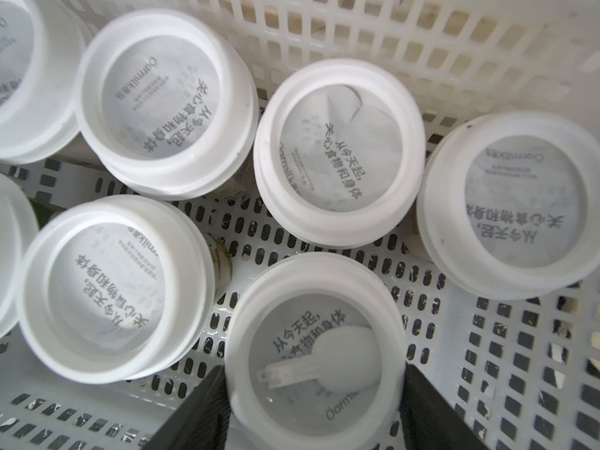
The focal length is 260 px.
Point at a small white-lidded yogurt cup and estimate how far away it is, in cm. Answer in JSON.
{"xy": [167, 97], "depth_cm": 10.8}
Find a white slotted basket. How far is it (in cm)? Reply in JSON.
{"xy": [594, 61], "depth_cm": 9.4}
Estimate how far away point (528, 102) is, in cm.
11.4
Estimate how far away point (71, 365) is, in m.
0.096
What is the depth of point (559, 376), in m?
0.114
